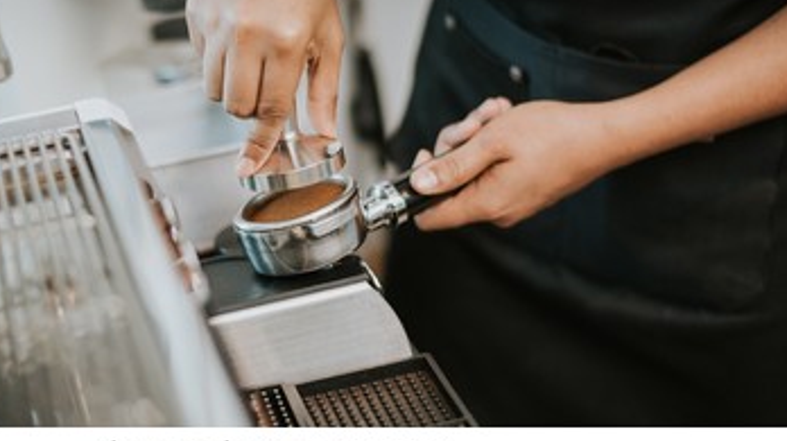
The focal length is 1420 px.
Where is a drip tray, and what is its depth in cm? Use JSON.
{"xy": [365, 399], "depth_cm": 72.3}
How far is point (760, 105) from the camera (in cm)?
90.1
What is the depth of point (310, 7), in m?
0.788
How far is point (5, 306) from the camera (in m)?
0.665
